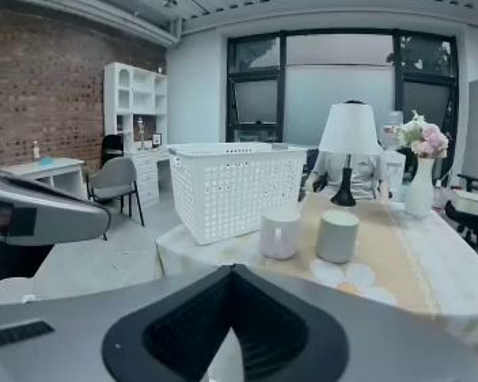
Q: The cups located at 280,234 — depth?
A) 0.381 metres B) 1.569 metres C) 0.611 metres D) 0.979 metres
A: A)
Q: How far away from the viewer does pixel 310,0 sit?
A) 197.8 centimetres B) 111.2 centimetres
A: A)
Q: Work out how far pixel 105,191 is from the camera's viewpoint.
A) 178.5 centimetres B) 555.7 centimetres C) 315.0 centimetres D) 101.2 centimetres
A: A)
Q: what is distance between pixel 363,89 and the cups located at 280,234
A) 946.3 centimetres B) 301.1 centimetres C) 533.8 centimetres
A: B)
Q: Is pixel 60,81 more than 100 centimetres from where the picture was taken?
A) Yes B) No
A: A)
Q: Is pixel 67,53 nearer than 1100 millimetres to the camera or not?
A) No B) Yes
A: A)
